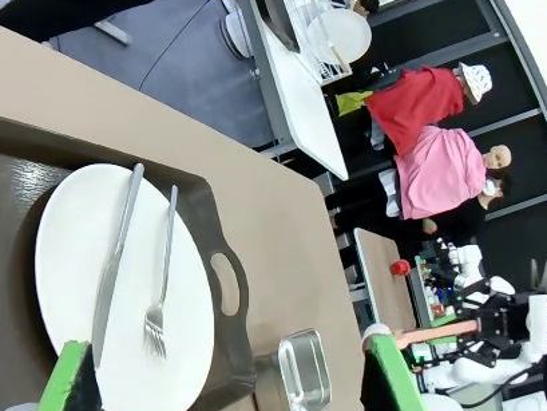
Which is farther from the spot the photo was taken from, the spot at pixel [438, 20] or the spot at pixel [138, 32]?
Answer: The spot at pixel [438, 20].
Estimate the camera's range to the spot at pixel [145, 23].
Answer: 8.2 ft.
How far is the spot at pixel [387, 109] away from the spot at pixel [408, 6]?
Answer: 6.8 ft.
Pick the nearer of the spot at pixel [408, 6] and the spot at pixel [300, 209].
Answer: The spot at pixel [300, 209].
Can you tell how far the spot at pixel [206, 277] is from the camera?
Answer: 1.9 ft.
